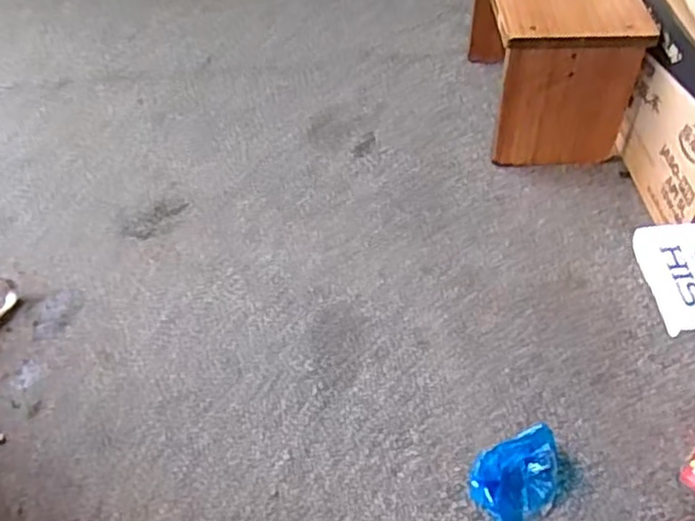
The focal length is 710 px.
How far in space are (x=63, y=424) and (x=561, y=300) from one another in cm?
61.0

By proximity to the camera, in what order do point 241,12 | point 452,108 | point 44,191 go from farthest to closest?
point 241,12 → point 452,108 → point 44,191

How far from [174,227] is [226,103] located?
0.882 ft

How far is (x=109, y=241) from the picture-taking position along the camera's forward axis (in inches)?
38.49

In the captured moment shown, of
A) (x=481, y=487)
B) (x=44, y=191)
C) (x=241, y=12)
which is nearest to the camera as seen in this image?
(x=481, y=487)

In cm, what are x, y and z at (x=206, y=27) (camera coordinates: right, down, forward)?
(-25.1, -41.7, 131.1)

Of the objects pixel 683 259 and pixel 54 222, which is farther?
pixel 54 222

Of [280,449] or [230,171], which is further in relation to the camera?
[230,171]

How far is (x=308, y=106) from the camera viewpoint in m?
1.15

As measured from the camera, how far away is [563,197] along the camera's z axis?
1.02m

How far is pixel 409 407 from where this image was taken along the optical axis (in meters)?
0.80

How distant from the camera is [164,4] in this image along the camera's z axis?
135.8 centimetres

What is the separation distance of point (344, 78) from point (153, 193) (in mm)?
379

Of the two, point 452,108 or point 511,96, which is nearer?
point 511,96

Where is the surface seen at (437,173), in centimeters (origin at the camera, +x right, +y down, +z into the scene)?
(13.5, -12.9, 106.0)

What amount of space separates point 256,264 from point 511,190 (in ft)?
1.25

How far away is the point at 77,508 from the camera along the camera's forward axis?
2.388ft

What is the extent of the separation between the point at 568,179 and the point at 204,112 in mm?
571

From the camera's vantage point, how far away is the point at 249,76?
1201mm

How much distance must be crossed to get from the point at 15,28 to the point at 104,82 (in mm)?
249

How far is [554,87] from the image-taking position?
969mm

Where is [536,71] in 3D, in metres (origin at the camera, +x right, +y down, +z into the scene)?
(0.252, -0.250, 0.949)

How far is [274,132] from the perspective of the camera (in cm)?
111.3
